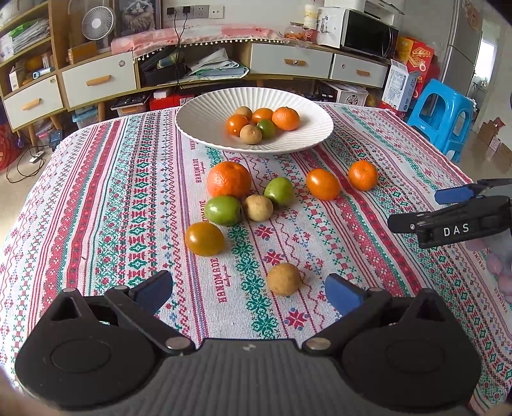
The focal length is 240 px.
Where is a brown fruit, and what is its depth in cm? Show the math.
Pixel: (283, 277)
Endpoints: (266, 279), (300, 279)
Size in the image = 300 - 266 = 34 px
Physical size ≈ 2.5 cm
Depth = focal length × physical size / size in the image = 240 × 2.5 / 34 = 17.6 cm
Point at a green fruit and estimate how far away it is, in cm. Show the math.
Pixel: (223, 210)
Endpoints: (204, 208), (240, 212)
Size in the image = √((240 - 204)² + (212 - 208)²) = 36 px
Physical size ≈ 3.2 cm
Depth = focal length × physical size / size in the image = 240 × 3.2 / 36 = 21.3 cm
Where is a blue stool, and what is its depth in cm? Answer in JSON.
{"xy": [445, 136], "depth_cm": 96.5}
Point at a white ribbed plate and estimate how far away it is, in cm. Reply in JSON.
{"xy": [201, 119], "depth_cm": 31.1}
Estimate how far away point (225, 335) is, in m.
0.151
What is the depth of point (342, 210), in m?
0.242
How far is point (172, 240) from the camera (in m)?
0.204
